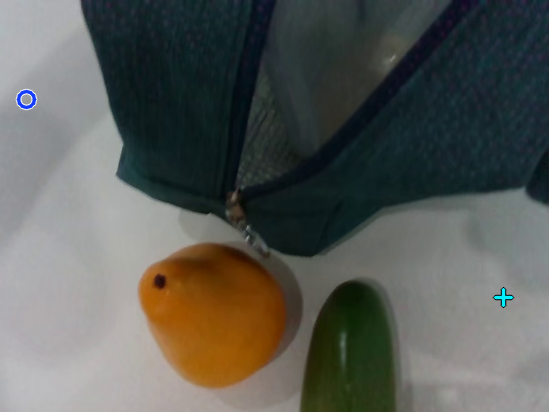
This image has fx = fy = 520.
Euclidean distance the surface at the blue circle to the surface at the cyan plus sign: 354 mm
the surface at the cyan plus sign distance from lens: 308 mm
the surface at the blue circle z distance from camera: 388 mm
